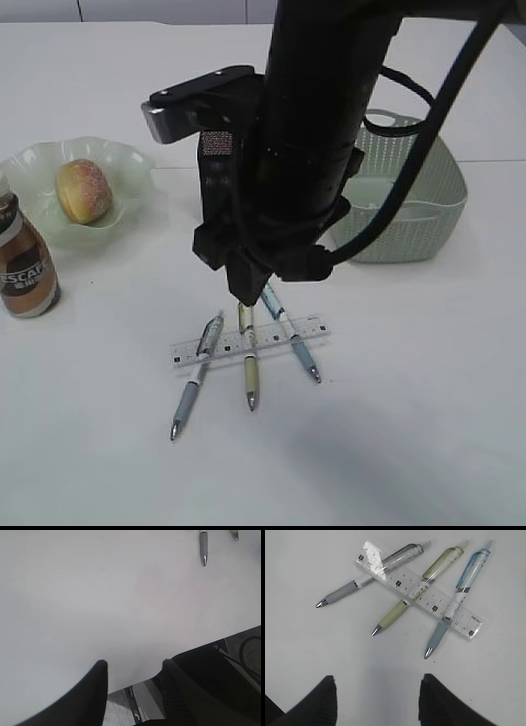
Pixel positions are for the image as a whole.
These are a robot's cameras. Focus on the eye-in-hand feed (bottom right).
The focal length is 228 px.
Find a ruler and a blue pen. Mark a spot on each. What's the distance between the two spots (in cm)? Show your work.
Ruler: pixel (432, 604), depth ≈ 26.4 cm
Blue pen: pixel (440, 630), depth ≈ 26.8 cm
Difference across the image ≈ 3.2 cm
Depth difference = 26.8 − 26.4 = 0.4 cm
Total distance = √(difference across the image² + depth difference²) = √(3.2² + 0.4²) = 3.2 cm
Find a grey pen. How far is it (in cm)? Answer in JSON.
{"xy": [351, 588], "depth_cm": 26.6}
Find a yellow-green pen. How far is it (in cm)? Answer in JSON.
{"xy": [393, 613], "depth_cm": 26.8}
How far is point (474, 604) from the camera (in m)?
0.270
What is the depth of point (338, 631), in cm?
28.4
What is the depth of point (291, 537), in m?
0.269
